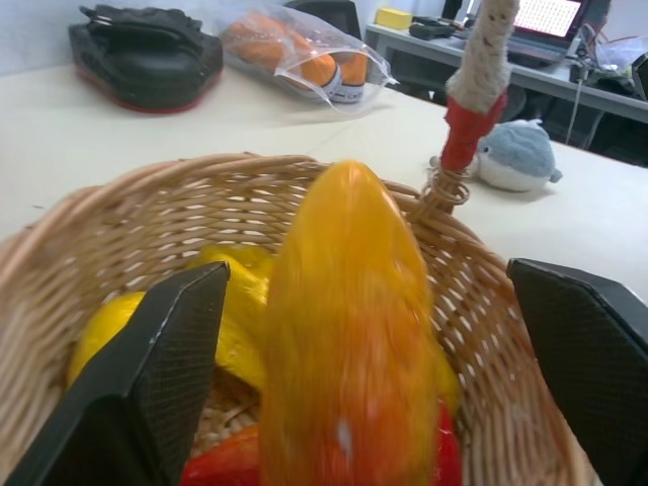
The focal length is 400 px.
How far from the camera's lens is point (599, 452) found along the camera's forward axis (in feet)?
0.228

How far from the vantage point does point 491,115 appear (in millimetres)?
152

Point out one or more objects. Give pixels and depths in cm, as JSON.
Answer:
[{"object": "orange-yellow mango", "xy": [349, 345], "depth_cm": 8.9}]

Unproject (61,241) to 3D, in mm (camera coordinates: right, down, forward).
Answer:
(-98, -1, 148)

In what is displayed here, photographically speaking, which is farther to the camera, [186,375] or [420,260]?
[420,260]

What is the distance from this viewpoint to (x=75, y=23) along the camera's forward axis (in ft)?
1.764

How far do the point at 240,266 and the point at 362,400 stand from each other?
0.136 meters

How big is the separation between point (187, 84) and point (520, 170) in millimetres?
406

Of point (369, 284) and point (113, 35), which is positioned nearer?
point (369, 284)

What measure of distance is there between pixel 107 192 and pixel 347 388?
127 millimetres

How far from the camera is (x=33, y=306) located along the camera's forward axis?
14.1cm

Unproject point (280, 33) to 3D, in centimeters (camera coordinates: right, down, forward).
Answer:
(-6.5, -32.0, 60.1)

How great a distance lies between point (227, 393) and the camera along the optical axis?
0.200 meters

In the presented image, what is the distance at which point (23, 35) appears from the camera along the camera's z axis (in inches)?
19.59

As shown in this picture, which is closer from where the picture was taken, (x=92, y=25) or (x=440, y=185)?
(x=440, y=185)

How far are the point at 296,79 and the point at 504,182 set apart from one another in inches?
12.09

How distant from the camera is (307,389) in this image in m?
0.090

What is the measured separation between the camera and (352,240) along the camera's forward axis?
10.3 cm
